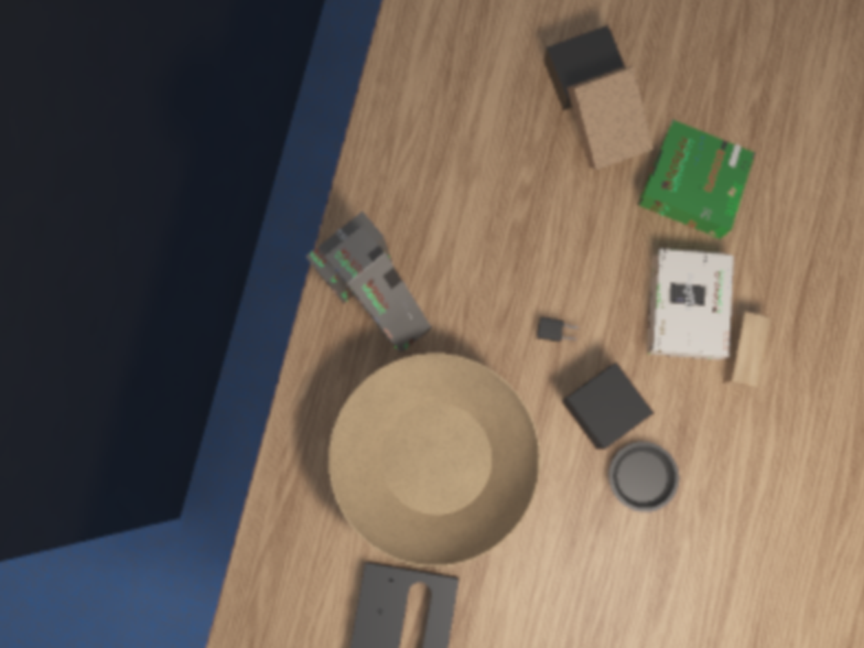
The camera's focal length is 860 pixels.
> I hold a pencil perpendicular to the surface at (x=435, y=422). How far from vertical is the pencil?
Roughly 0 degrees.
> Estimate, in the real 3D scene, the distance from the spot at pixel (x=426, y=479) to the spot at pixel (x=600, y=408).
Roughly 196 millimeters.
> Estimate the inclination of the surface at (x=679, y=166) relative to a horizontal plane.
Roughly 20 degrees.
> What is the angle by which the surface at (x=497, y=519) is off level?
Roughly 60 degrees.
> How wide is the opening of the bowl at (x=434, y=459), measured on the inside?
Roughly 202 millimeters.
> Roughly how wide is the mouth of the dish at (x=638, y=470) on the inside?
Roughly 64 millimeters.
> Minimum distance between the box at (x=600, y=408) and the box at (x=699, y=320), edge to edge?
Roughly 42 millimeters.
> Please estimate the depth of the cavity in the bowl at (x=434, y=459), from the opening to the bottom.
Roughly 73 millimeters.
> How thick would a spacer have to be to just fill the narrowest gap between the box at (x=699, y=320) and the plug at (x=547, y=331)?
Roughly 75 millimeters.
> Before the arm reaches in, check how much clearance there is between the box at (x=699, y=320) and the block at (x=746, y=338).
Roughly 8 millimeters.
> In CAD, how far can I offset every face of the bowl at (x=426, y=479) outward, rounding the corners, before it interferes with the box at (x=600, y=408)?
Roughly 46 millimeters.
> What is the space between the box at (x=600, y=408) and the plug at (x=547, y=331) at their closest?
Roughly 42 millimeters.
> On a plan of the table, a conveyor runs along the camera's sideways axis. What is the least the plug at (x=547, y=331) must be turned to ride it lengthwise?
Roughly 10 degrees.
